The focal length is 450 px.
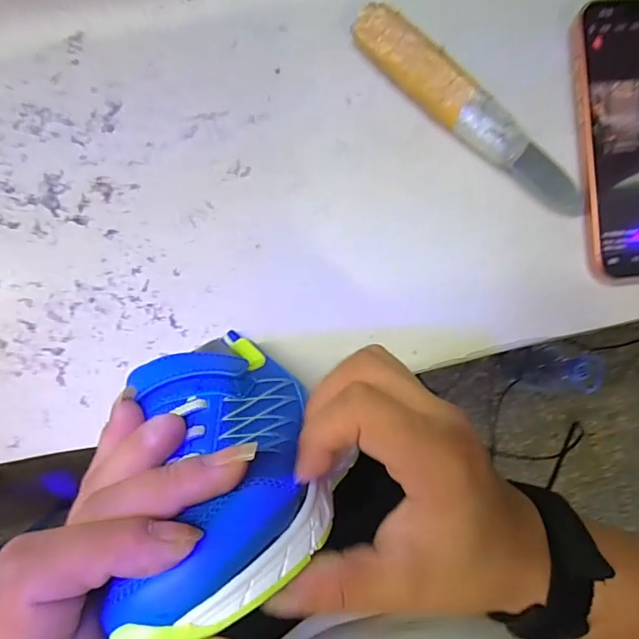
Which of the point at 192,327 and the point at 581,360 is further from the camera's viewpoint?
the point at 581,360

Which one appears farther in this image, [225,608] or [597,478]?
[597,478]

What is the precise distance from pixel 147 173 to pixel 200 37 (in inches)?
3.34

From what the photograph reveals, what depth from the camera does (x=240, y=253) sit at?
0.281 metres

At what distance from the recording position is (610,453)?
3.190 ft

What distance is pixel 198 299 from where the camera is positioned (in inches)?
10.99

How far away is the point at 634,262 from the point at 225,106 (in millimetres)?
263

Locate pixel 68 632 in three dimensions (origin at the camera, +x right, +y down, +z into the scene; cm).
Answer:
(-7.3, 9.2, 13.2)

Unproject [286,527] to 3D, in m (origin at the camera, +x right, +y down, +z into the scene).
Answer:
(-0.012, 0.078, 0.165)

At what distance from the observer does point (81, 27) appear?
288mm

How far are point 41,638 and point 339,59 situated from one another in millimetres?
304

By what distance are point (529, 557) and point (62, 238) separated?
0.301m

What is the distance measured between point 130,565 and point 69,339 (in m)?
0.186

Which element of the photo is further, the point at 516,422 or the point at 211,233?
the point at 516,422

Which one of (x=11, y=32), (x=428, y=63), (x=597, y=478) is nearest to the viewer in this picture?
(x=428, y=63)

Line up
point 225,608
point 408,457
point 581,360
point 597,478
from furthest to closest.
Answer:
point 597,478
point 581,360
point 408,457
point 225,608

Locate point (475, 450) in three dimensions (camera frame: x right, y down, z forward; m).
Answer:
(0.062, 0.052, 0.171)

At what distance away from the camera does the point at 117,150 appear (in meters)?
0.284

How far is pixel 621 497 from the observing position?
992 mm

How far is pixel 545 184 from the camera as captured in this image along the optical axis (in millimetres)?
270

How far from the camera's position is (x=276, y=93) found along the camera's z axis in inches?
11.18

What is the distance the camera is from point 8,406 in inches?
10.86

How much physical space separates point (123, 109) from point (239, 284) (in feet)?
0.398
